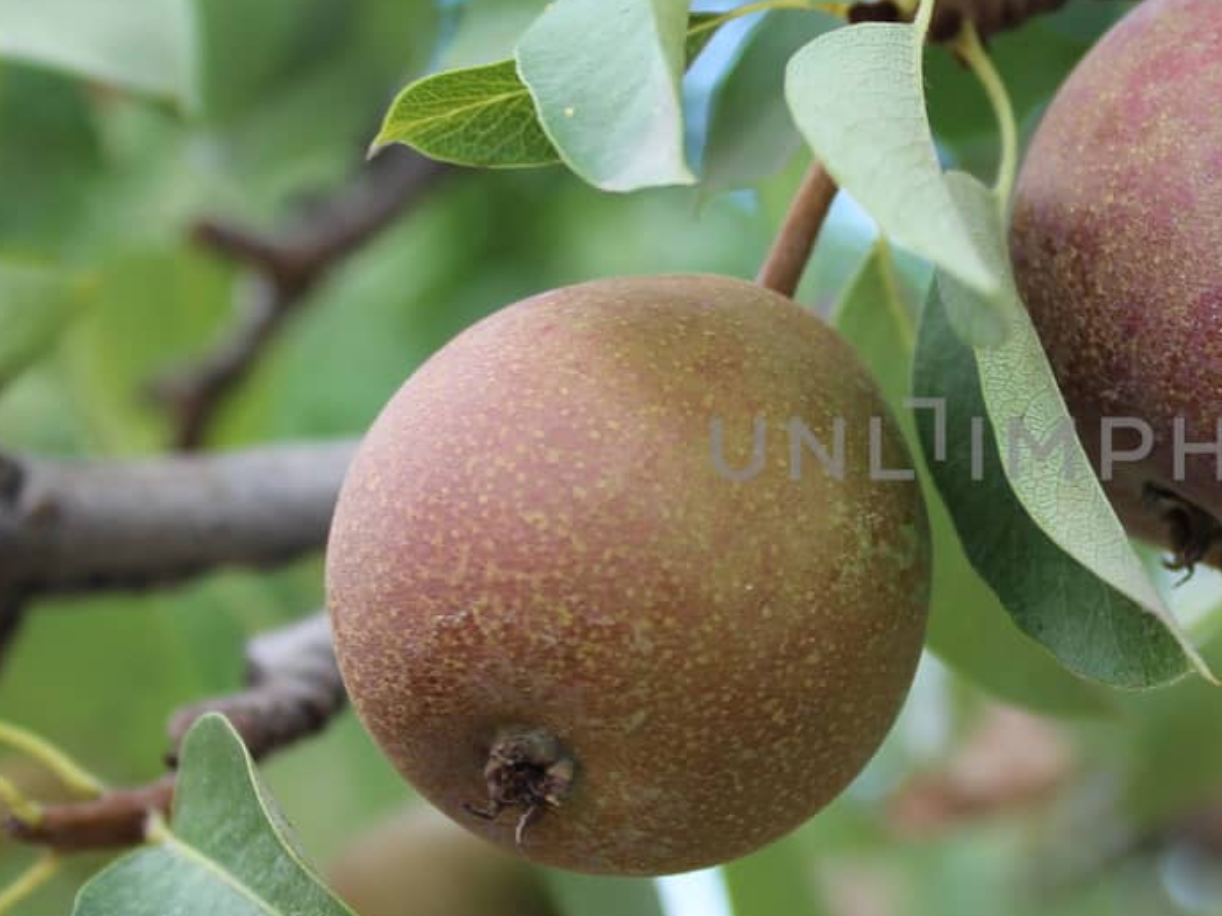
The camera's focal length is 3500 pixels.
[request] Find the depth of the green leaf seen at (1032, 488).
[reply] 30.9 cm
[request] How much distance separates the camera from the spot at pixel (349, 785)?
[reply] 56.8 cm
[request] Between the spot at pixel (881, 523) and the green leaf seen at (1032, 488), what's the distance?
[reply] 3.2 cm
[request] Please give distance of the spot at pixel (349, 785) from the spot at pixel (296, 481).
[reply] 11.0 cm
